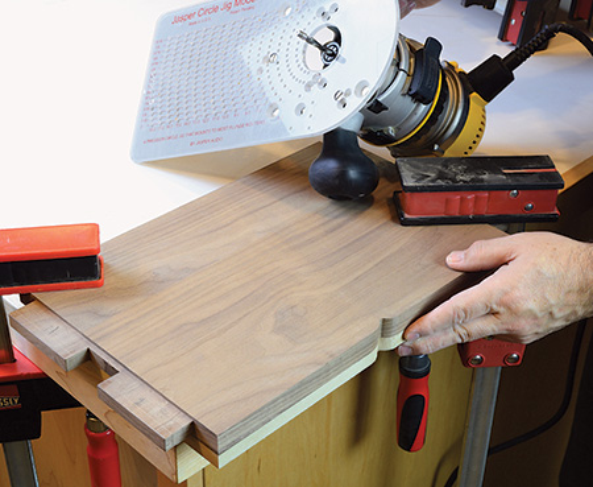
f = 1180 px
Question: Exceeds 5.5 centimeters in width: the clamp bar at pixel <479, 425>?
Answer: no

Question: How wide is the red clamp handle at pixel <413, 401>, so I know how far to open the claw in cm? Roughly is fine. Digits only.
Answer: 3

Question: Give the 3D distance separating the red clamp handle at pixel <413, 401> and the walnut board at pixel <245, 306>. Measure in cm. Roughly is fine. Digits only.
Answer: 23

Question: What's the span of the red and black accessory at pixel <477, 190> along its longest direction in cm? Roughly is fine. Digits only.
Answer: 16

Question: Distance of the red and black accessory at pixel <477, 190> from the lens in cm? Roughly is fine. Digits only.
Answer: 110

